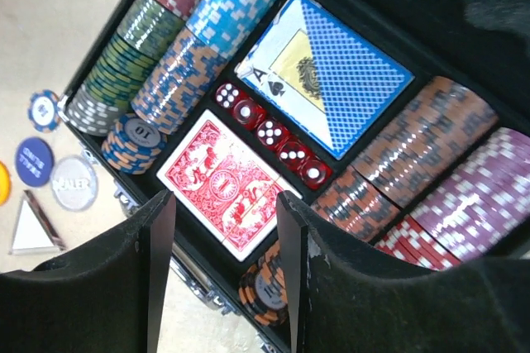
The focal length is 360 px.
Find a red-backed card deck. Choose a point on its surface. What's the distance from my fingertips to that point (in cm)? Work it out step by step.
Where the fingertips would meet: at (225, 197), depth: about 15.0 cm
Red-backed card deck: at (223, 183), depth: about 25.2 cm
Forward = object depth - fingertip depth = 25.2 - 15.0 = 10.2 cm
Right of the fingertips: about -0.2 cm
Down from the fingertips: about 0.1 cm
Total distance = sqrt(forward^2 + right^2 + down^2) = sqrt(10.2^2 + (-0.2)^2 + 0.1^2) = 10.2 cm
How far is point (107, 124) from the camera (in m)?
0.273
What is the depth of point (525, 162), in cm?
17.3
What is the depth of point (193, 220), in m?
0.263
